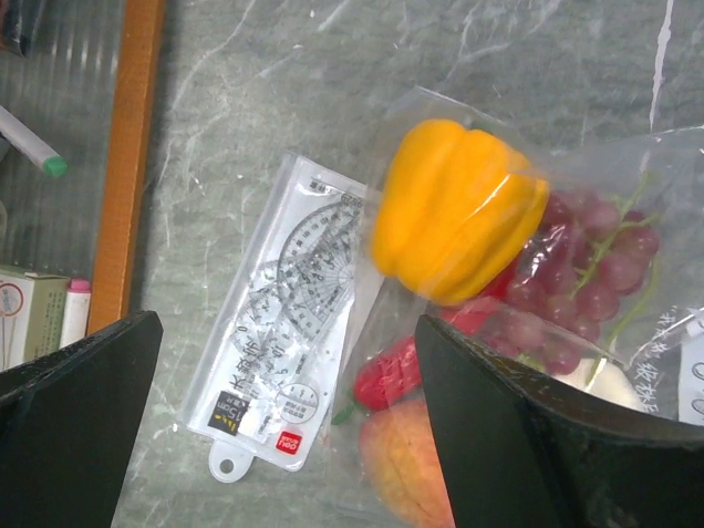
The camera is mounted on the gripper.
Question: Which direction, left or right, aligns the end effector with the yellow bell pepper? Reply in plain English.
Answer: I'd say right.

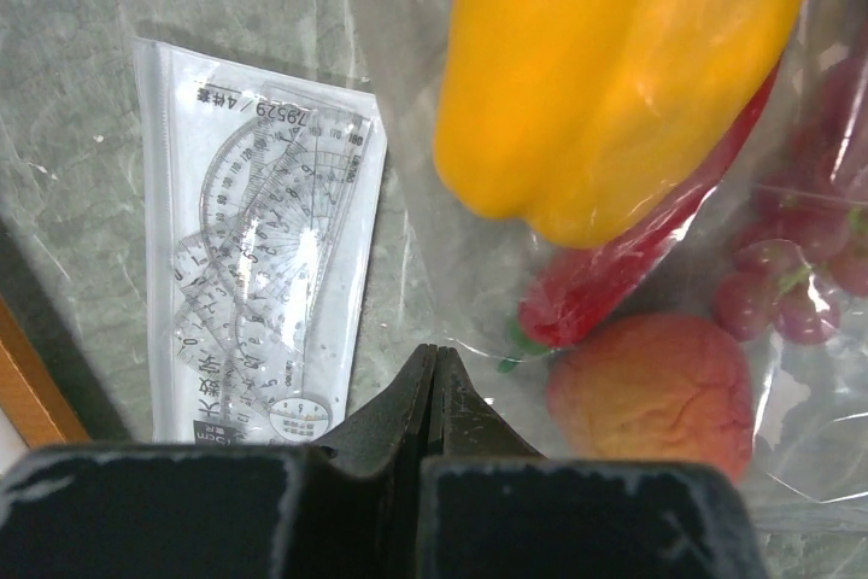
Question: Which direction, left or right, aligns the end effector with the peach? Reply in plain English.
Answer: I'd say right.

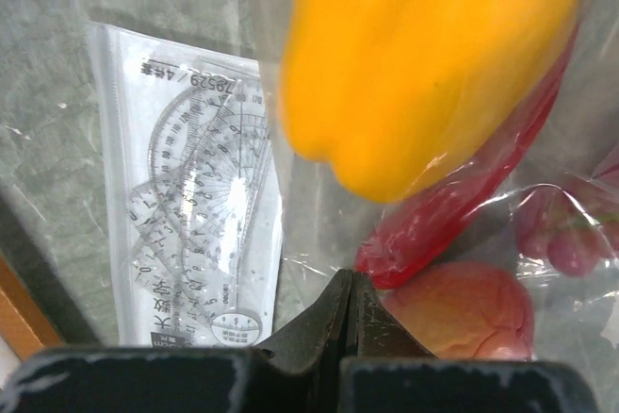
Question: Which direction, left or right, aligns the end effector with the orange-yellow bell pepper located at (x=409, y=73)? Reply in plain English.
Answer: I'd say right.

